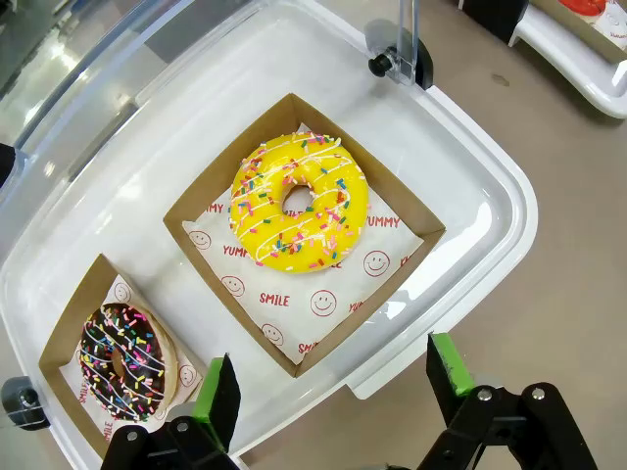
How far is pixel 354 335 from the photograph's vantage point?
0.742ft

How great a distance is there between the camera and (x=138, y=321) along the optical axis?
0.23 meters

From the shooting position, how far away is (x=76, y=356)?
0.26 metres

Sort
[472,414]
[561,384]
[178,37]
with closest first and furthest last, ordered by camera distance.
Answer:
[472,414], [561,384], [178,37]

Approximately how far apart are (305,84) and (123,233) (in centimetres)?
19.6

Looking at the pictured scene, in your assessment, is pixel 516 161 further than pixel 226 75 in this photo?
No

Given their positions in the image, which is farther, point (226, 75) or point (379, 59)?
point (226, 75)

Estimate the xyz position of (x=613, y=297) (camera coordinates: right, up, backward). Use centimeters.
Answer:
(23.8, -4.5, -20.5)

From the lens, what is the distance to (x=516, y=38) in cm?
23.6

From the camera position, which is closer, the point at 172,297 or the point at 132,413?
the point at 132,413

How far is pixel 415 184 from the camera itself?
0.781ft

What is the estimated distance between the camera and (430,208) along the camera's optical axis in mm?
233

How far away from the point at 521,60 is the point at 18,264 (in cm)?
54.0

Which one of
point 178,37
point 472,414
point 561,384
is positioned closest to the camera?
point 472,414

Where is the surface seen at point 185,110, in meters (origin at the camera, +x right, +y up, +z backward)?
(-0.111, 0.114, -0.283)

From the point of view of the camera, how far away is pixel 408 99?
0.771 ft

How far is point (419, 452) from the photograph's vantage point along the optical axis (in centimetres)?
21.7

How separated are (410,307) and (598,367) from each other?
171 millimetres

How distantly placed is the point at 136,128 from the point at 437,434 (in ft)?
1.15

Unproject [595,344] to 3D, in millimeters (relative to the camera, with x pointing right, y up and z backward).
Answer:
(218, -81, -203)

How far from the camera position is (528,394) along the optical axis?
3.35 inches

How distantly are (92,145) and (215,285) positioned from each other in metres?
0.18

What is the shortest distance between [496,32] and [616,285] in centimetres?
23.6
